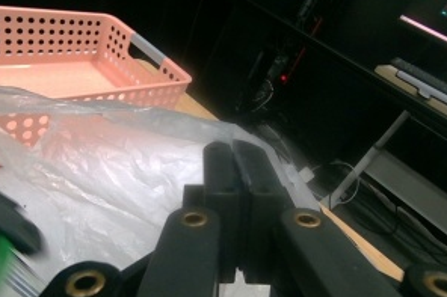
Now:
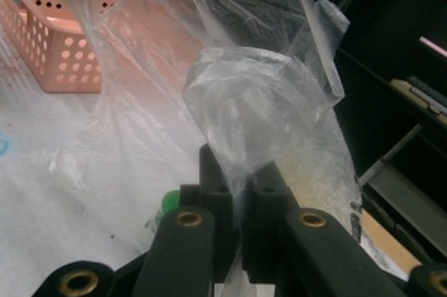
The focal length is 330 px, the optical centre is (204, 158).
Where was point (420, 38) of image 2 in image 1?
[400, 16]
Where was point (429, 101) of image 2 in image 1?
[417, 85]
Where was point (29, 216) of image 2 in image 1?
out of view
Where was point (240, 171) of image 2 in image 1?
moved
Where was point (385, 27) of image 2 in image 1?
[363, 7]
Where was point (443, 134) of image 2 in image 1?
[436, 122]
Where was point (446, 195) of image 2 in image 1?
[445, 175]
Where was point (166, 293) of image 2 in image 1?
on the gripper
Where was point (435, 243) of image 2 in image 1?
[439, 225]
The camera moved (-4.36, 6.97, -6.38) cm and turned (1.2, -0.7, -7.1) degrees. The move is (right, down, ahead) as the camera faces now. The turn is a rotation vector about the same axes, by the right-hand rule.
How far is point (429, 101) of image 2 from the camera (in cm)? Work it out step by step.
Match in image 1: (417, 85)
Lens distortion: small
Corrected for the turn = (417, 85) rotated by (-1.2, 0.7, 7.1) degrees = (429, 119)
Shift in y = 119 - 101 = 18 px
Pixels from centre = 119 - 158 = -39 px
Depth = (focal length × move down - pixels from centre × move ahead) / shift = (330 × 6.97 - (-39) × (-6.38)) / 18 = (2300.1 - 248.82) / 18 = 2051.28 / 18 = 114.0 cm
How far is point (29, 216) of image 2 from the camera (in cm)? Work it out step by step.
Match in image 1: out of view, so can't triangulate
Depth ≈ 25.5 cm
